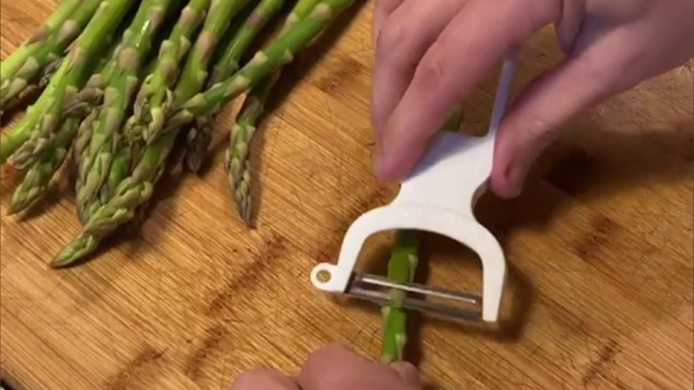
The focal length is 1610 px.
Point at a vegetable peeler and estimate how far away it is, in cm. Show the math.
Pixel: (433, 213)
Edge pixels: (383, 304), (516, 55)
Size in the image = sqrt((516 - 383)^2 + (304 - 55)^2) = 282 px
Actual size: about 10.4 cm
Depth = focal length * actual size / size in the image = 1610 * 10.4 / 282 = 59.4 cm
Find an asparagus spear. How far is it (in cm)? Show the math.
Pixel: (404, 274)
Edge pixels: (383, 361), (459, 105)
Size in the image = sqrt((459 - 383)^2 + (361 - 105)^2) = 267 px
Actual size: about 10.1 cm
Depth = focal length * actual size / size in the image = 1610 * 10.1 / 267 = 60.9 cm
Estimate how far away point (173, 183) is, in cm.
64.1
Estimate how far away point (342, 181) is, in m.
0.64
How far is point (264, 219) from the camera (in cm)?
63.0
